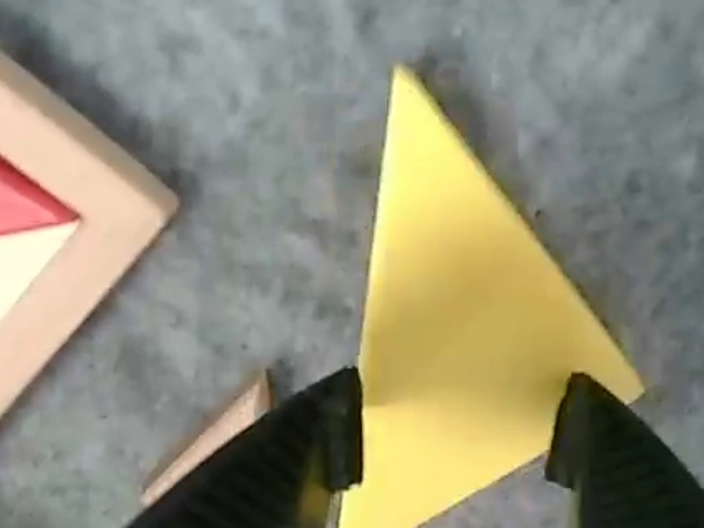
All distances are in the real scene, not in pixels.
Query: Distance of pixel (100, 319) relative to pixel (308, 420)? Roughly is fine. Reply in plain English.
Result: Between pixel (308, 420) and pixel (100, 319), the distance is 2 in.
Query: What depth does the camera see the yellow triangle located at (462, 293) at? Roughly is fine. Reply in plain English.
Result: Seen from the camera, the yellow triangle located at (462, 293) lies at a depth of 5 in.
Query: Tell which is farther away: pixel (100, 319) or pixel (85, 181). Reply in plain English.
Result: For pixel (100, 319) versus pixel (85, 181), the deeper object is pixel (100, 319).
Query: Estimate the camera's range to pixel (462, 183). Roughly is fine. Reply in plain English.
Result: From where the picture was taken, pixel (462, 183) is about 4 in away.
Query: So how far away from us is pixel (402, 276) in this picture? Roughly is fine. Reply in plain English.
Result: Looking through the camera, pixel (402, 276) is about 5 in away.
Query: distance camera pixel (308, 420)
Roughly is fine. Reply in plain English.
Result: From the lens, pixel (308, 420) is about 4 in away.
